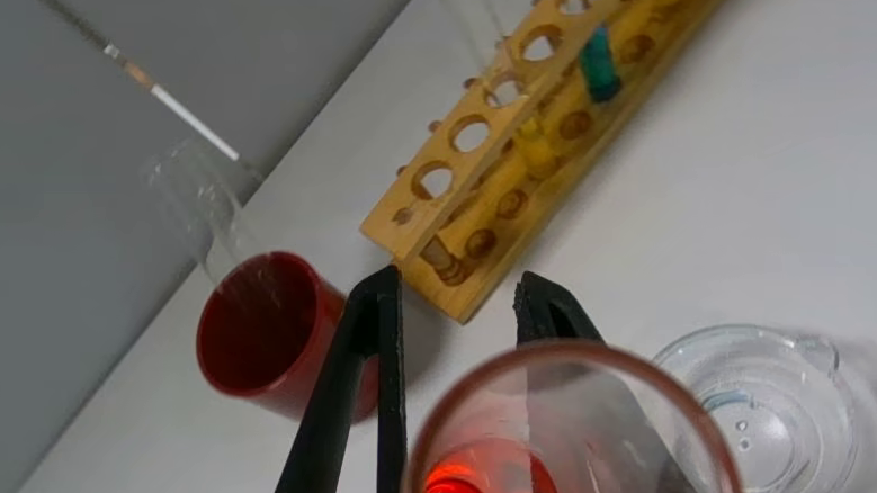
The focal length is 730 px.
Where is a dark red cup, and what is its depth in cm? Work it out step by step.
Pixel: (271, 315)
Endpoints: (239, 397), (294, 254)
Size in the image = √((294 − 239)² + (397 − 254)²) = 153 px
True size ≈ 8.2 cm
Distance from the camera = focal length × true size / size in the image = 730 × 8.2 / 153 = 39.1 cm
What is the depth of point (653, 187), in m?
0.405
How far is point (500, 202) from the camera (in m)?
0.432
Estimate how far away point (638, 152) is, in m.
0.418
